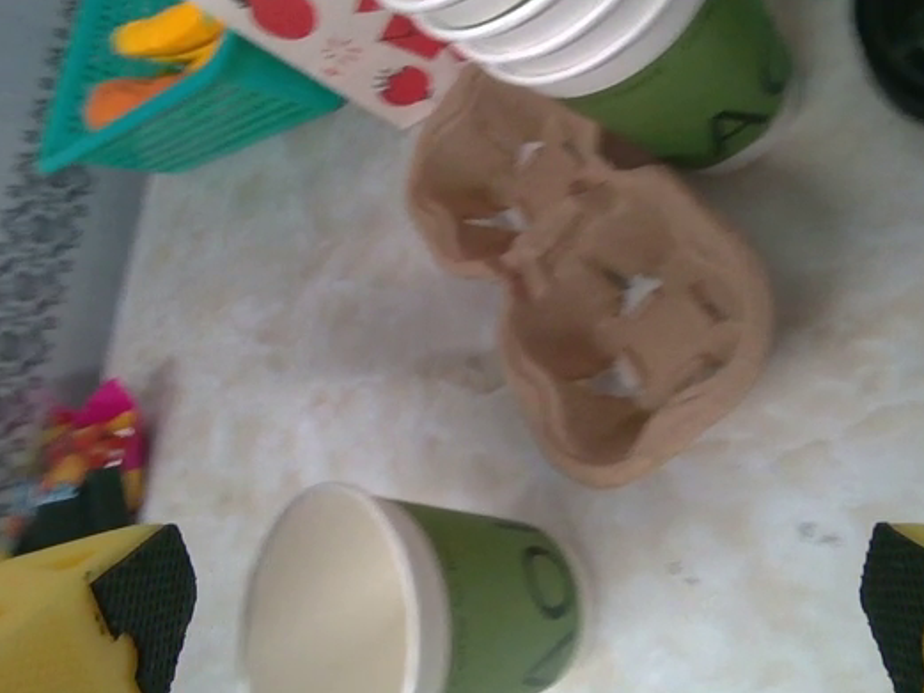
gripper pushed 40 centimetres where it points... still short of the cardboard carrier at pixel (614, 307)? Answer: nope
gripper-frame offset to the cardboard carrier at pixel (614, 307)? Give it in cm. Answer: right by 3.9 centimetres, down by 6.3 centimetres, forward by 20.1 centimetres
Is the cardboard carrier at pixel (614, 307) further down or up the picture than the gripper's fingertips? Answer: up
